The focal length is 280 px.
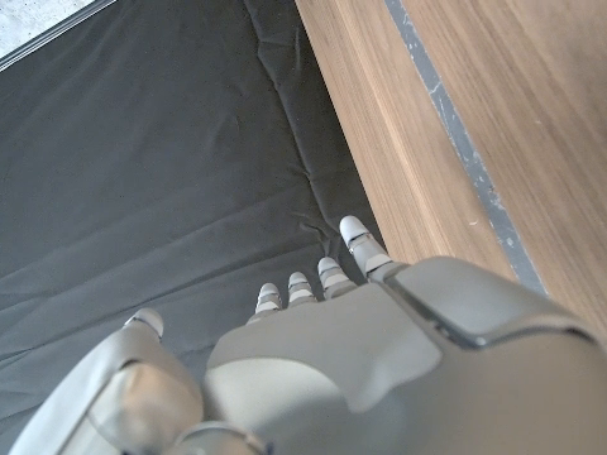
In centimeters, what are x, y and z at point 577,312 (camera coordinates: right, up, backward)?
(14.4, -4.3, -17.6)

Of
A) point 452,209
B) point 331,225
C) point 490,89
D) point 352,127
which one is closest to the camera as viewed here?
point 490,89

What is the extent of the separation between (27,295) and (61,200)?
0.627ft

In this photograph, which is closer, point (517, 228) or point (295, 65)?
point (517, 228)

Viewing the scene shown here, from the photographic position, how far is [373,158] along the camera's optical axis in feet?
1.343

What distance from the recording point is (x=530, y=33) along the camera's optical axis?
15.4 centimetres

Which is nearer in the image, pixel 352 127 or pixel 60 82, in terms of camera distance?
pixel 352 127

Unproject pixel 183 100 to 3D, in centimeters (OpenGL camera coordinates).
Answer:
(-25.6, 24.9, -57.2)

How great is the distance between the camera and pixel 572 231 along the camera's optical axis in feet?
0.541

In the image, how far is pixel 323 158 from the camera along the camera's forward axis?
20.55 inches

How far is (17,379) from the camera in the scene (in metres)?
0.443

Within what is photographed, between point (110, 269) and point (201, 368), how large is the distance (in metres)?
0.249

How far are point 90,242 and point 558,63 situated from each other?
655 millimetres

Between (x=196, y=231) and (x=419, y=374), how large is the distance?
493 millimetres

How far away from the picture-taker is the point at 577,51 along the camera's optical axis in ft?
0.453

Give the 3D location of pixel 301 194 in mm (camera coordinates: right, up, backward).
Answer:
(-7, 55, -508)

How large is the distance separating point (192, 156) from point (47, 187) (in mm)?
355

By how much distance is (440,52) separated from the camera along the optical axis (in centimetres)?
21.7

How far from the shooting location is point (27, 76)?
65.0 cm

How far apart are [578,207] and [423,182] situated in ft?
0.472

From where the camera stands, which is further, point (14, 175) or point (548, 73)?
point (14, 175)

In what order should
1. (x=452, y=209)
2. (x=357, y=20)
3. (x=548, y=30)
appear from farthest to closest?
(x=357, y=20) > (x=452, y=209) > (x=548, y=30)

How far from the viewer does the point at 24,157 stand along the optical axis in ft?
1.904
